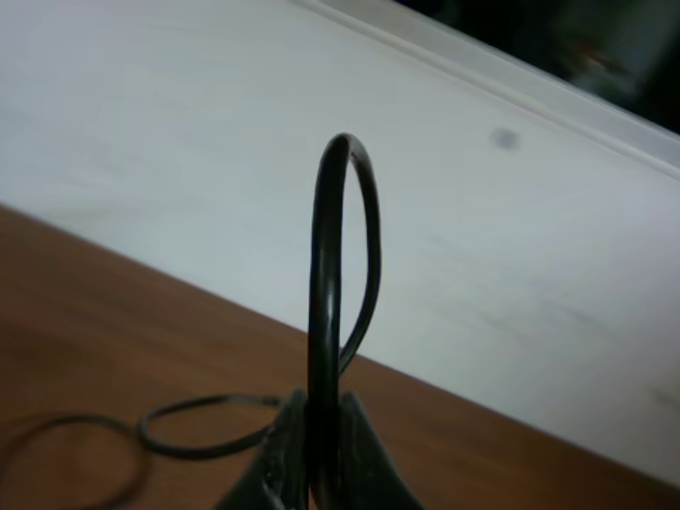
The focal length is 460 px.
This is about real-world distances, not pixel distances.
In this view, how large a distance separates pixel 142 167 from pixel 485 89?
1.231 feet

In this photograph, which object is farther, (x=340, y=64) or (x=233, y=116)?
(x=233, y=116)

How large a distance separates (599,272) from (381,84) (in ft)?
1.015

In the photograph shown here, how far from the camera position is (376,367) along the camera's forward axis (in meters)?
0.620

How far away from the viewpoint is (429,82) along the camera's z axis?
0.427 meters

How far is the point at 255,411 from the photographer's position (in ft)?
1.630

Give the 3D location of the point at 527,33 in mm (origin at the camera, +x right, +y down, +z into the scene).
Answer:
(180, -213, 444)

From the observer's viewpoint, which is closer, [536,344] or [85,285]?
[85,285]

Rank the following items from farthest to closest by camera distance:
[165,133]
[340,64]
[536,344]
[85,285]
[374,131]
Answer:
1. [536,344]
2. [85,285]
3. [165,133]
4. [374,131]
5. [340,64]

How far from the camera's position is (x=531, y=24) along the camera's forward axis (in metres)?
0.441

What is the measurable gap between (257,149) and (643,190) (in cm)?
38.7

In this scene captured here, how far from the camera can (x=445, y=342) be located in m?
0.588

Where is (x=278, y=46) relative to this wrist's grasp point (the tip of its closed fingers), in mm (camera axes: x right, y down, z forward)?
(-55, -231, 333)

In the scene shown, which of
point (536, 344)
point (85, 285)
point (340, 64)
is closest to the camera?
point (340, 64)

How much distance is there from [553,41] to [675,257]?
254mm

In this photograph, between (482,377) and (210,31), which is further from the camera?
(482,377)

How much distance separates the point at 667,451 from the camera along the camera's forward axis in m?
0.632

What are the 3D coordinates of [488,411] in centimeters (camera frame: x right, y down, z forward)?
(20.4, 21.6, 64.1)

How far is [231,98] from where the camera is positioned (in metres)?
0.460

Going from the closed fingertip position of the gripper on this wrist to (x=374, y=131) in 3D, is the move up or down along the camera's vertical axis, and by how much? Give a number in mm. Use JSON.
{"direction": "up", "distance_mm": 157}

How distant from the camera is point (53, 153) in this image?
1.723ft

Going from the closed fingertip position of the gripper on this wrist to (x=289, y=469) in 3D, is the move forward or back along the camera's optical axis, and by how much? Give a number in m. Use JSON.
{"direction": "back", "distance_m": 0.033}

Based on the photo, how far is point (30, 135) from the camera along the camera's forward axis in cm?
51.6

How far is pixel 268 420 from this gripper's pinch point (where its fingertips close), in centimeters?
43.3

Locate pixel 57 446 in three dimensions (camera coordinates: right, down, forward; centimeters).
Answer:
(-24.8, 16.8, 39.2)

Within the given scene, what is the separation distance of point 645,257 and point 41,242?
0.692m

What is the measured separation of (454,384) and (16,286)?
0.547m
